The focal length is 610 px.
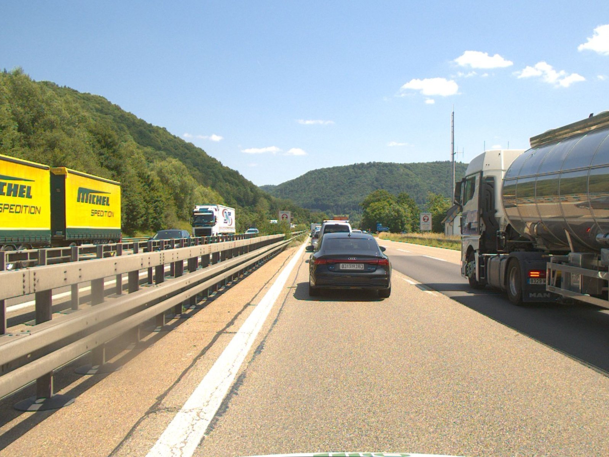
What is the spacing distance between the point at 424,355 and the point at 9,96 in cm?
5630

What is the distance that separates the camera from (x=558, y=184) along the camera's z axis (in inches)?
432

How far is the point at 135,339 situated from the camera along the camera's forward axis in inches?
317

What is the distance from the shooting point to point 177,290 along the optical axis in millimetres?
8894

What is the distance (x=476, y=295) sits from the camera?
579 inches

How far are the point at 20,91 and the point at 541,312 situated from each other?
6314 centimetres

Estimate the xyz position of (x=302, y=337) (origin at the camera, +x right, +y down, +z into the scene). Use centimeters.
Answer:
(-3, 146, 868)

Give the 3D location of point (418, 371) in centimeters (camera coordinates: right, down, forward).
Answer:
(122, 146, 654)

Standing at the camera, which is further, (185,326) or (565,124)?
(565,124)

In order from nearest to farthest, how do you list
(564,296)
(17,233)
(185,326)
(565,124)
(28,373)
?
(28,373), (185,326), (564,296), (565,124), (17,233)

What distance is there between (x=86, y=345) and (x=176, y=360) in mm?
1987

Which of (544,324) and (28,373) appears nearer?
(28,373)

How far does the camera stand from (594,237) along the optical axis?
10398mm

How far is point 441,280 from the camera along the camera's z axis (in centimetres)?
1884

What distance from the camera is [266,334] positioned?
8.85 meters

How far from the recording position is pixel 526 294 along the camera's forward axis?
1256cm

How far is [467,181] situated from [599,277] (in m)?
7.53

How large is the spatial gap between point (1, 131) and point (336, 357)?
4423 centimetres

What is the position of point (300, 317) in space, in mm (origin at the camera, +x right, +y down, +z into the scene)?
(-70, 1473, 10748)

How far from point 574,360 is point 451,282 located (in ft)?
36.3

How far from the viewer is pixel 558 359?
24.0ft

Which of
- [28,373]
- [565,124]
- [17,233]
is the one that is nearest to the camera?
[28,373]

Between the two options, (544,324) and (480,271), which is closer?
(544,324)
